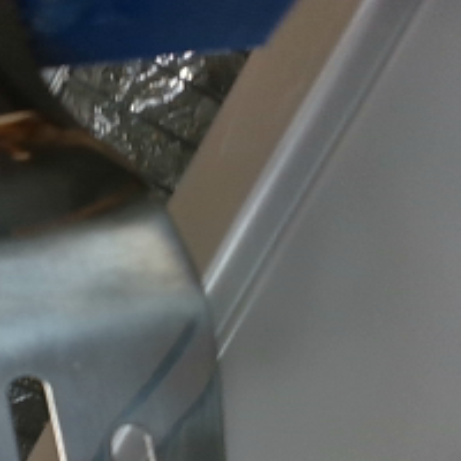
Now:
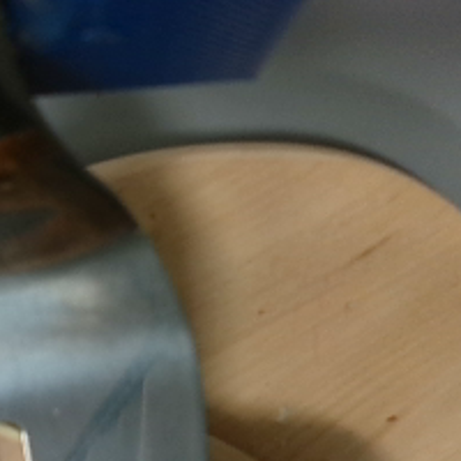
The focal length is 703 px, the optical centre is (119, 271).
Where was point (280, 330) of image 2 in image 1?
out of view
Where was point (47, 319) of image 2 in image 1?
moved
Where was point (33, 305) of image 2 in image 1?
moved
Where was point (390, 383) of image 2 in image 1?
out of view
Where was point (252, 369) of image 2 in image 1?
out of view
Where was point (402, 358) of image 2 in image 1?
out of view
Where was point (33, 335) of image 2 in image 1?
moved
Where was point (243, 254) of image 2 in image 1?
out of view
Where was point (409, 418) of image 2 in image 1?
out of view
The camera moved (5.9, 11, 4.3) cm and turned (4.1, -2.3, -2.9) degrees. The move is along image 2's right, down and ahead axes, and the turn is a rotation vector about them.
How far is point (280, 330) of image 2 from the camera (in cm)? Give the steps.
In image 1: out of view, so can't triangulate
Estimated depth ≈ 11.4 cm
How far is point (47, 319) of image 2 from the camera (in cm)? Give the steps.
In image 1: it moved, so can't triangulate
Estimated depth ≈ 8.1 cm
